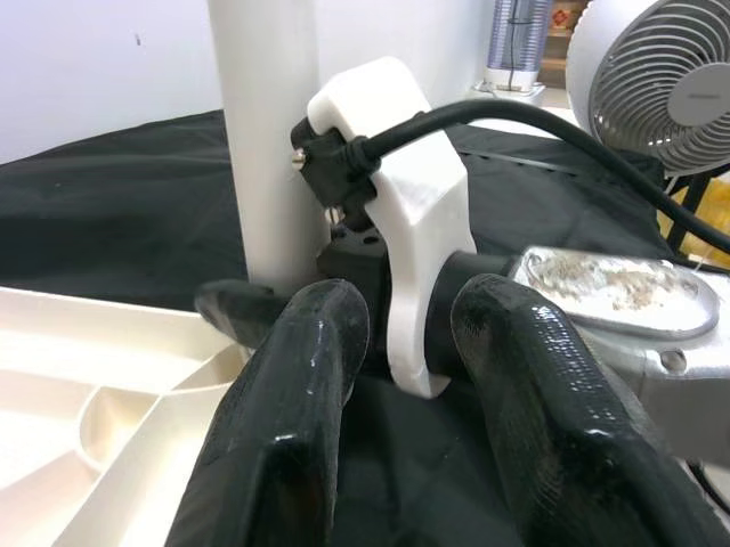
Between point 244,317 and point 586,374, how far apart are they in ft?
0.396

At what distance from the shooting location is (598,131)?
1.636 ft

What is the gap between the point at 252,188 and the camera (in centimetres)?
16.0

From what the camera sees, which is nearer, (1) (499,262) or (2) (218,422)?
(2) (218,422)

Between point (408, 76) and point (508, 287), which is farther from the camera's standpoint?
point (408, 76)

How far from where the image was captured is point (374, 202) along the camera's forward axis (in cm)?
12.3

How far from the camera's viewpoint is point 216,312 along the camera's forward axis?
173 mm

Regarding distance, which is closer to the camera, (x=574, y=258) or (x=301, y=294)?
(x=301, y=294)

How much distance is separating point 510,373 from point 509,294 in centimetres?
1.6

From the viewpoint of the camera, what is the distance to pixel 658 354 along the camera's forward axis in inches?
4.58

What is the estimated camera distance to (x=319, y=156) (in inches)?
4.65

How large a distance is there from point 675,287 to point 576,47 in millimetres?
465

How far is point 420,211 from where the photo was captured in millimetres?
124

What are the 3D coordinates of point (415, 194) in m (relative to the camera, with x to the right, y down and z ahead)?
(0.013, -0.022, 0.125)

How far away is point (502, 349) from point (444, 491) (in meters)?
0.134

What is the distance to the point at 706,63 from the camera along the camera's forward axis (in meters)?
0.421

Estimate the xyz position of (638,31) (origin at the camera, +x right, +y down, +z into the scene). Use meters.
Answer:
(0.251, -0.225, 0.422)

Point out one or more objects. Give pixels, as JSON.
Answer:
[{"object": "fan", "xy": [655, 81]}]
